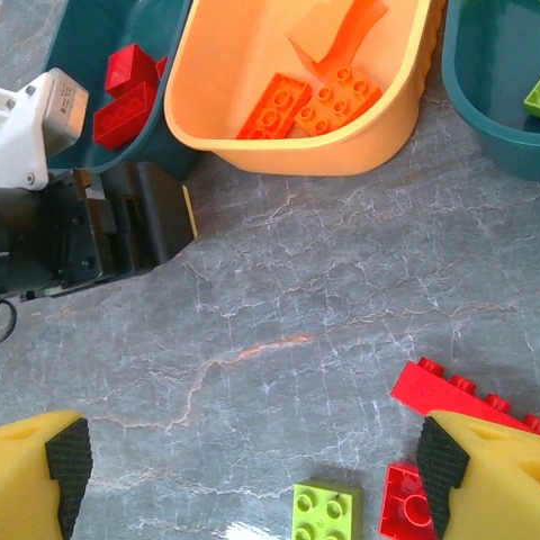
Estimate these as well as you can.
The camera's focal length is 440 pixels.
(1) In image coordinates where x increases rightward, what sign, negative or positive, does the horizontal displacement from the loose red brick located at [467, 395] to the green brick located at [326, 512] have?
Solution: Negative
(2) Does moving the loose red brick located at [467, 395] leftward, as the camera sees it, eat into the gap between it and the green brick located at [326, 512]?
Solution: Yes
